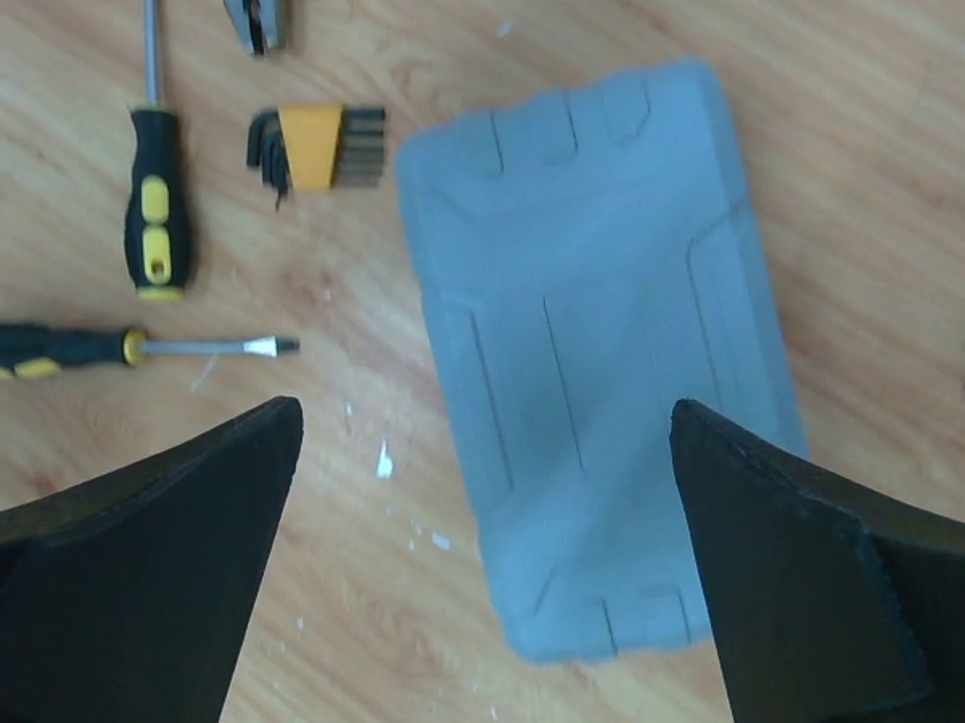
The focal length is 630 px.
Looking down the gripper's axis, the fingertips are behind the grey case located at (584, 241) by 3 in.
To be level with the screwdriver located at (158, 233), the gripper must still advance 5 in.
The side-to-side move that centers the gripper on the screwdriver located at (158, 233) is 6 in to the left.
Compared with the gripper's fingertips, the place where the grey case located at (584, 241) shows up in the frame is higher.
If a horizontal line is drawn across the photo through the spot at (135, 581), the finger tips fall above it.
